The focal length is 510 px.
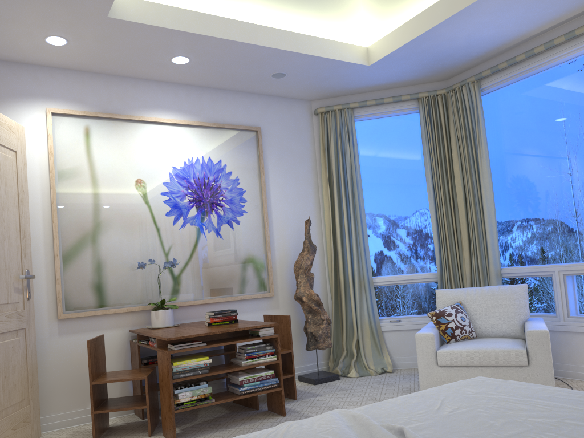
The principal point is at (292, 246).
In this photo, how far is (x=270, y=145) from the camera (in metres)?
4.44

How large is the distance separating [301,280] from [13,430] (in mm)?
2285

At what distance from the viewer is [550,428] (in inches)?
44.1

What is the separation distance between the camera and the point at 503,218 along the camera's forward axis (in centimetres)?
412

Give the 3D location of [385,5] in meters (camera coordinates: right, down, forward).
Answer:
(0.69, -1.78, 3.74)

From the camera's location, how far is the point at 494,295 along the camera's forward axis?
3.56 meters

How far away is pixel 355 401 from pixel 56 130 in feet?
9.20

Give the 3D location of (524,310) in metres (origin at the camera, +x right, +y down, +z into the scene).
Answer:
(1.61, 0.44, 3.48)

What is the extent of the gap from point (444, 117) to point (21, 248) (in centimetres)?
347

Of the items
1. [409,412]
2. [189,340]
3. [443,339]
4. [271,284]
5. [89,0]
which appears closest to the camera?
[409,412]

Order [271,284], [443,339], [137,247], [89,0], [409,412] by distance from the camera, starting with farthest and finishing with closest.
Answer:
[271,284]
[137,247]
[443,339]
[89,0]
[409,412]

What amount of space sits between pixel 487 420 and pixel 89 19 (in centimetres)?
299

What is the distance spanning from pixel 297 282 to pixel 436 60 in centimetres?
211

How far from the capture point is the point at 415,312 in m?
4.46

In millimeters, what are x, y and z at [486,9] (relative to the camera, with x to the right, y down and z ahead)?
(1248, -1522, 3247)

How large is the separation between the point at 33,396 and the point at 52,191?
135 centimetres

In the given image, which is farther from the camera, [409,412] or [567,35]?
[567,35]

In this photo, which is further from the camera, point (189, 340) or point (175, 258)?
point (175, 258)

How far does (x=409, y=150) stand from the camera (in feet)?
15.0

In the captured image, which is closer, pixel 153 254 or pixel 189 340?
pixel 189 340

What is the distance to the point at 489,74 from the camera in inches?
158

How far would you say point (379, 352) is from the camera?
4.42 metres

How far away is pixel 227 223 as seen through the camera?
4.15 meters
